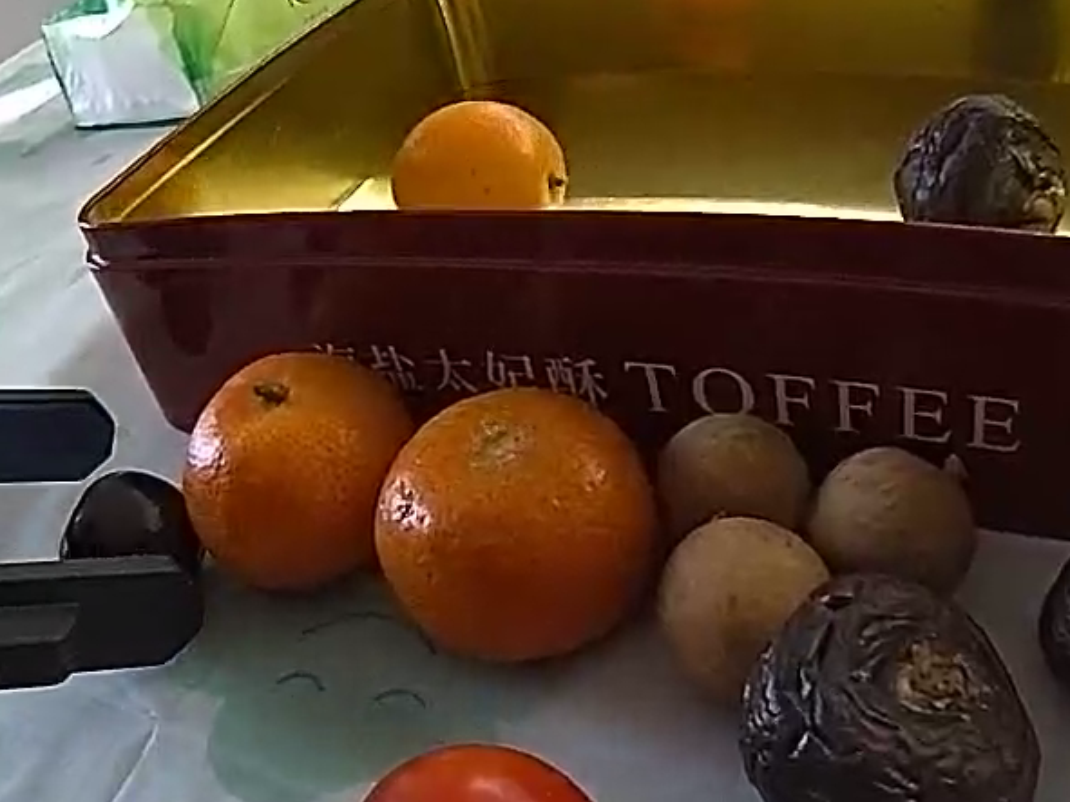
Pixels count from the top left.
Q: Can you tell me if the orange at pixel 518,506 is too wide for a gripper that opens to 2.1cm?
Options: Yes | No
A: Yes
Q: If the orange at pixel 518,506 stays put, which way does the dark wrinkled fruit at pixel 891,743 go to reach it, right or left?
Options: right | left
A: left
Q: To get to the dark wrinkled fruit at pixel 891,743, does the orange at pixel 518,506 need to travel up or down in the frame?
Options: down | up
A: down
